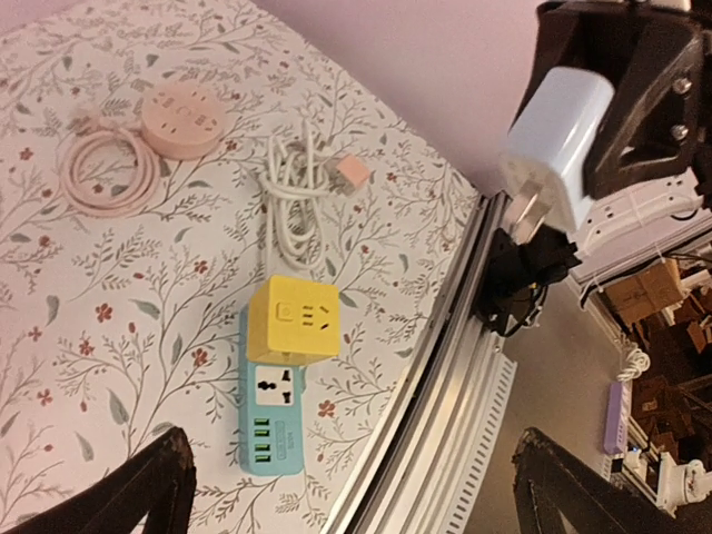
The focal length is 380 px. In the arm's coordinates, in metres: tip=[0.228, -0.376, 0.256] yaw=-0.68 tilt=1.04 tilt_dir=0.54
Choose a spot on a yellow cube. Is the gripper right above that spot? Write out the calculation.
Yellow cube: at (293, 327)
Going straight down, the gripper lands at: (203, 446)
Gap right in the image ≈ 0.042 m
Gap up in the image ≈ 0.093 m
Image right, in the arm's axes = (cos(yaw), sin(yaw)) = (cos(-0.68), sin(-0.68)) = (0.778, -0.629)
Image up, in the arm's axes = (-sin(yaw), cos(yaw)) = (0.629, 0.778)
Move = gap right * image right + gap up * image up = 0.042 * (0.778, -0.629) + 0.093 * (0.629, 0.778) = (0.091, 0.046) m
Goal = tip + move = (0.228, -0.376) + (0.091, 0.046) = (0.319, -0.330) m
Distance to move = sqrt(0.091^2 + 0.046^2) = 0.102 m
Lined up (within 0.02 m)? 0.102 >= 0.02, so no
